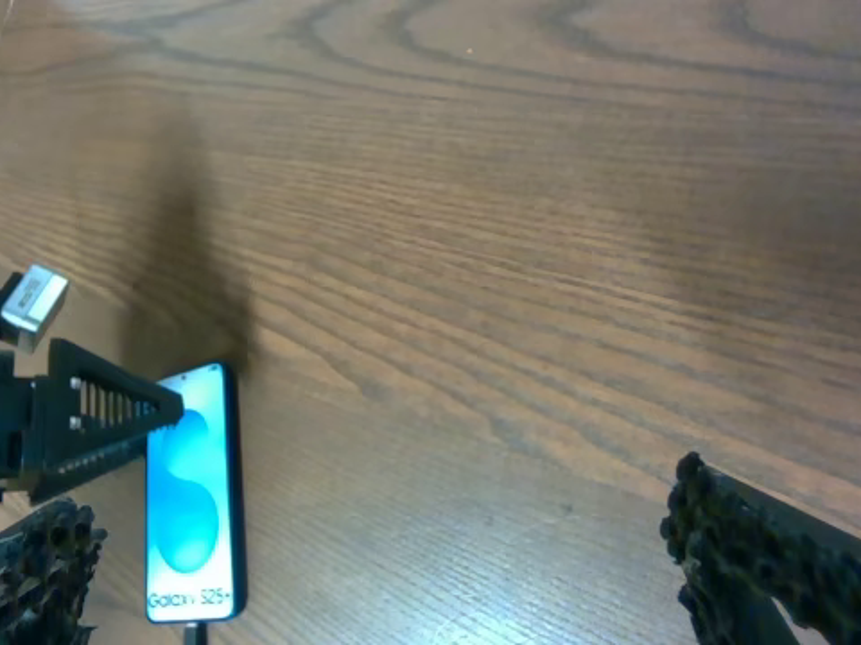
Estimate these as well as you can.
In the picture from the camera on the wrist, what's the up/down difference between the phone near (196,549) and the gripper's direction line? -> down 20.6 cm
Is the phone rightward of where the gripper currently is? Return a boolean. -> false
How far must I push the gripper forward so the fingertips line up with the phone? -> 19.4 cm
